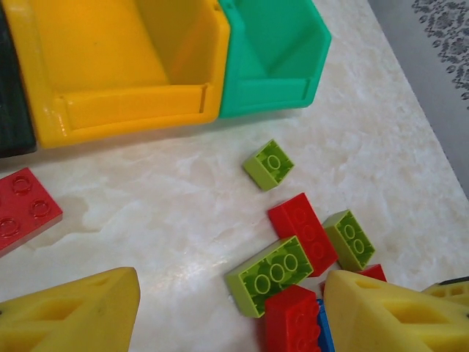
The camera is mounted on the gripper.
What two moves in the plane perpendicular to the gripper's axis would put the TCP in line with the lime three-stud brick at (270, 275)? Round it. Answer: 3cm right, 8cm down.
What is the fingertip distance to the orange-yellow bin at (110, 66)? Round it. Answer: About 20cm.
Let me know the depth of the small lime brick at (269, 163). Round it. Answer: About 24cm.
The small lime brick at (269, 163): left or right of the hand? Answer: Right.
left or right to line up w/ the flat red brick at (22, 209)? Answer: Left.
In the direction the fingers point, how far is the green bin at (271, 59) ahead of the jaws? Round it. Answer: About 26cm.
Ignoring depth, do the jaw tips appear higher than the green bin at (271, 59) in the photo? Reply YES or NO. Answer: NO.
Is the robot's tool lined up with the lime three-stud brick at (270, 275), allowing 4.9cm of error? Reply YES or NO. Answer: NO.
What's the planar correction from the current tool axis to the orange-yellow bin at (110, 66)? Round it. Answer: 9cm left, 5cm up.
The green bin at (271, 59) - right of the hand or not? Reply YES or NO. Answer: YES.
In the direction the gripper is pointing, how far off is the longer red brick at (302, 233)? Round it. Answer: About 12cm.
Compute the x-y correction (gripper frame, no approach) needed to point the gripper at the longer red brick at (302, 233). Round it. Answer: 6cm right, 7cm down.
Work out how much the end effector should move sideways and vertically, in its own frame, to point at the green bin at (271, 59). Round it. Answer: 4cm right, 5cm up.
